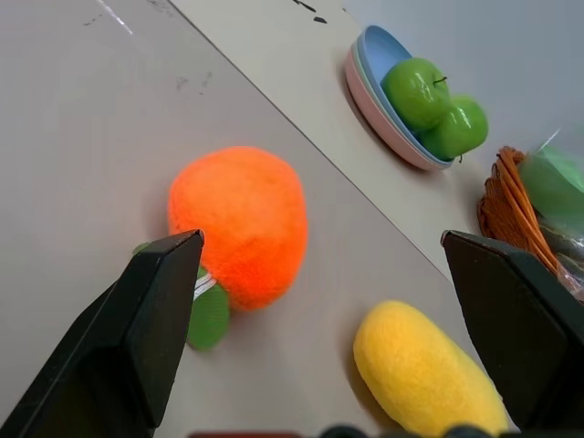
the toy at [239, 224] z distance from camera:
0.147m
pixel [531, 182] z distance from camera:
0.410m
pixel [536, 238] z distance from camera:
0.375m
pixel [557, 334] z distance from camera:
0.060m
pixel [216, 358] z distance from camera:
0.150m
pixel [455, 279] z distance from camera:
0.096m
